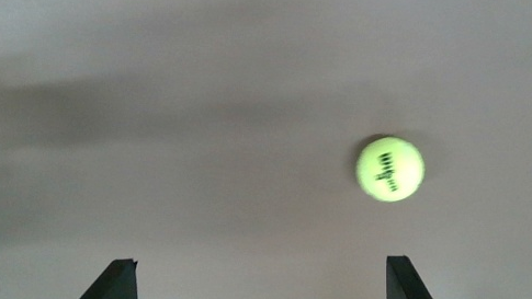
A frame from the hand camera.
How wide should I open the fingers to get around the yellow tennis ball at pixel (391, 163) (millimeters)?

70 mm

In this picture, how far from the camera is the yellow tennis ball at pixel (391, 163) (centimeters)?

44.0 cm

